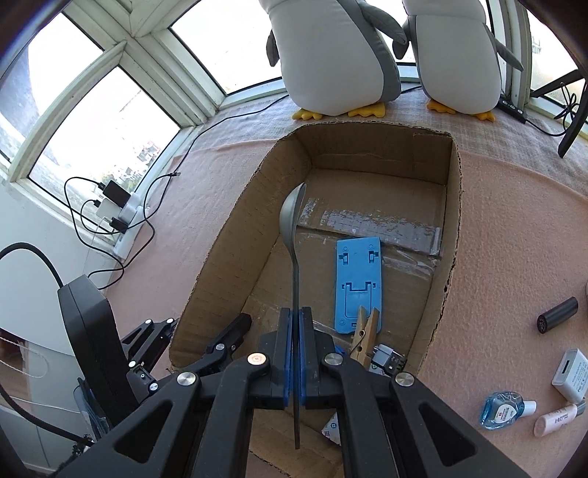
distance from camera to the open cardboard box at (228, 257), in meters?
0.197

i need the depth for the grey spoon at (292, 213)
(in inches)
4.5

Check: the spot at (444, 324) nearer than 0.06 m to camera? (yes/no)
no

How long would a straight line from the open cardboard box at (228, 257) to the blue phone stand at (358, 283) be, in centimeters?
11.4

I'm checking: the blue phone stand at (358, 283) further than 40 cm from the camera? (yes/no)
no

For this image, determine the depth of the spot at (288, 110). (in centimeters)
36.0

